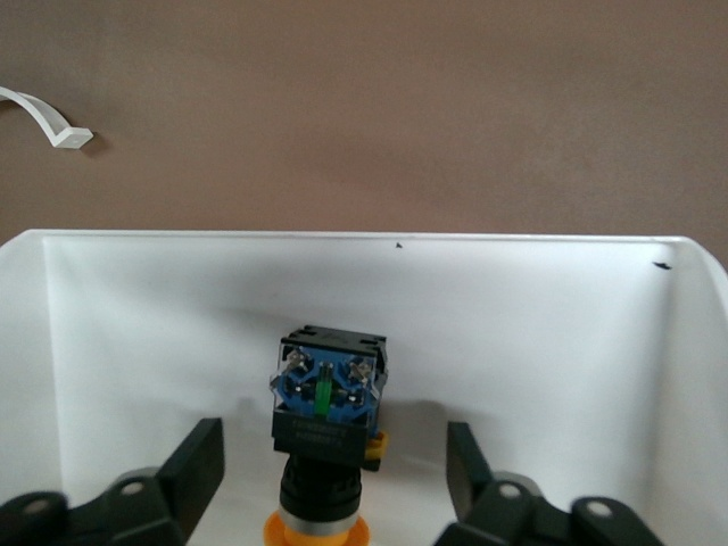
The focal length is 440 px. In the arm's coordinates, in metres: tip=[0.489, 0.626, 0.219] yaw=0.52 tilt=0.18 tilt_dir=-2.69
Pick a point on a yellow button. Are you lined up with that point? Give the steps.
Yellow button: at (324, 438)
Spot straight below the gripper: (337, 435)
Error right in the image: about 0.003 m
Error up in the image: about 0.014 m
Image right, in the arm's axes = (cos(yaw), sin(yaw)) = (cos(0.52), sin(0.52)) = (0.868, 0.497)
Image up, in the arm's axes = (-sin(yaw), cos(yaw)) = (-0.497, 0.868)
Move = error right * image right + error up * image up = 0.003 * (0.868, 0.497) + 0.014 * (-0.497, 0.868) = (-0.004, 0.014) m
New position = tip + move = (0.489, 0.626) + (-0.004, 0.014) = (0.485, 0.640) m
Length of the move = sqrt((-0.004)^2 + 0.014^2) = 0.015 m
Lined up (within 0.02 m)? 0.015 < 0.02, so yes
